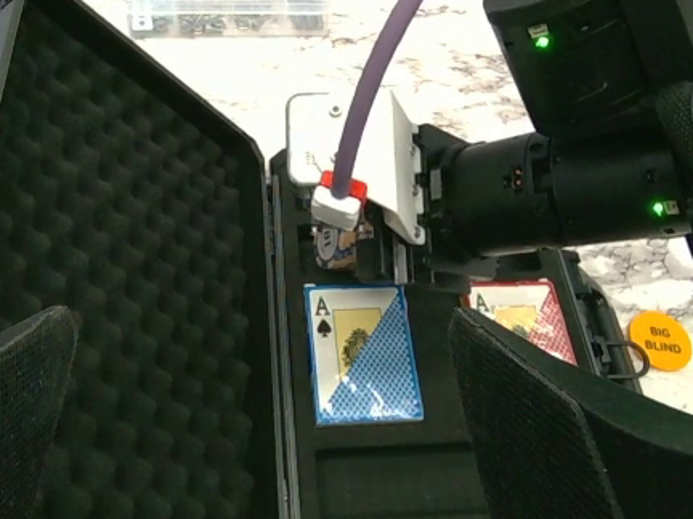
Q1. From the camera, how far is point [5, 297]?
(A) 25.9 cm
(B) 47.9 cm
(C) 88.8 cm
A1. (A) 25.9 cm

Q2. please estimate depth for point [178, 351]
(A) 7.4 cm
(B) 34.9 cm
(C) 12.4 cm
(D) 20.8 cm
A2. (B) 34.9 cm

Q3. I need the actual distance from point [567, 221] to point [485, 160], not the on-screen one.
(A) 2.3 cm
(B) 4.7 cm
A3. (B) 4.7 cm

Q4. Estimate the extra distance from the camera to point [321, 279] compared with point [34, 338].
(A) 30.4 cm
(B) 19.1 cm
A4. (A) 30.4 cm

Q5. depth from camera for point [483, 454]
(A) 6.0 cm
(B) 13.2 cm
A5. (B) 13.2 cm

